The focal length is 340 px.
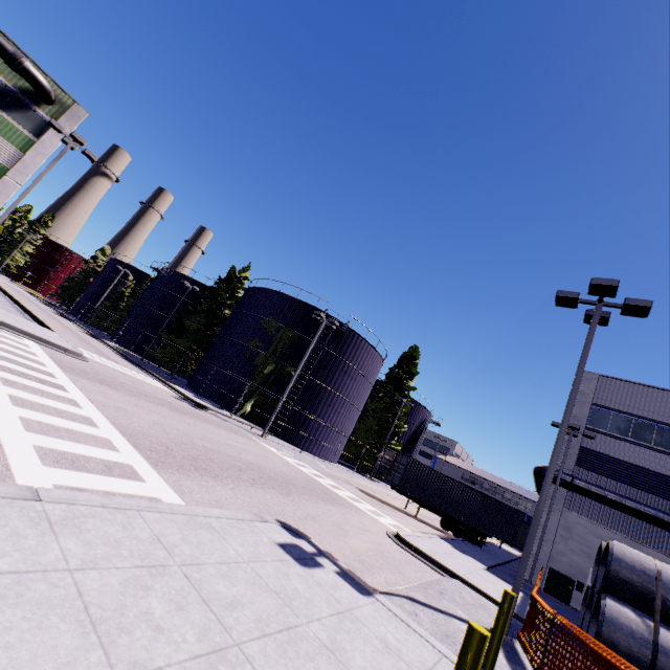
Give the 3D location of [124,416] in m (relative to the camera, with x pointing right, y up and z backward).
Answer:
(-6.80, -2.62, -10.80)

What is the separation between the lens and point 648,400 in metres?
22.8

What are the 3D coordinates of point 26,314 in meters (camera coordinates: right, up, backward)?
(-24.52, 1.62, -26.64)

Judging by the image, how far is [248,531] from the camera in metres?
6.21

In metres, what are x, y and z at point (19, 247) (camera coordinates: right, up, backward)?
(-67.43, 18.67, -71.56)

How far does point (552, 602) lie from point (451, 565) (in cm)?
1047

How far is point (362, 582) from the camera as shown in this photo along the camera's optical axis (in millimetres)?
6543

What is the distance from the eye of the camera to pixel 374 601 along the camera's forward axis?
6.03 metres

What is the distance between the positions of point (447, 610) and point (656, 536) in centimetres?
2064

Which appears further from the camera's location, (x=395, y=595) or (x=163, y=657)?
(x=395, y=595)

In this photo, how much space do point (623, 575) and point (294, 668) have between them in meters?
13.6

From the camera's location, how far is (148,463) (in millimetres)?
7809

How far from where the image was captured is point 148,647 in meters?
2.80

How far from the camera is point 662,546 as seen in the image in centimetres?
1941

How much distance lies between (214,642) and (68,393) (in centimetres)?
982

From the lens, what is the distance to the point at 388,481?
25.7m

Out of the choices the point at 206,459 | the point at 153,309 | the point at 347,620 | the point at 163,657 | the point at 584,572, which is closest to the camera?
the point at 163,657

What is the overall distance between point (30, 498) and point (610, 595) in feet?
54.0

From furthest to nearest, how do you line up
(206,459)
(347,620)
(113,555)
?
(206,459)
(347,620)
(113,555)

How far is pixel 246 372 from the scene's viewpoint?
30594mm

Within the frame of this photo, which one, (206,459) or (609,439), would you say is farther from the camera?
(609,439)

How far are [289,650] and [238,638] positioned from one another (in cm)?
63
